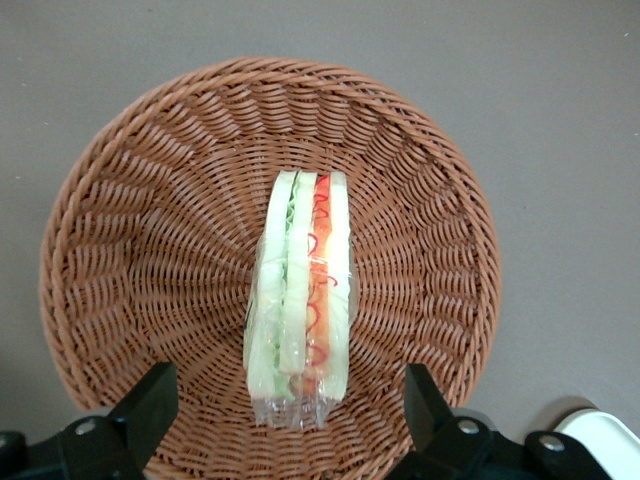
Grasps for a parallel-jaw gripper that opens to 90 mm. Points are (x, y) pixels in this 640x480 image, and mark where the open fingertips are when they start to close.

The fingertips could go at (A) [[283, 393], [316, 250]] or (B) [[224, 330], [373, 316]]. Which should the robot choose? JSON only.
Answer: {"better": "B", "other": "finger_hits_object"}

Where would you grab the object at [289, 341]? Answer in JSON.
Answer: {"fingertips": [[237, 299], [370, 322]]}

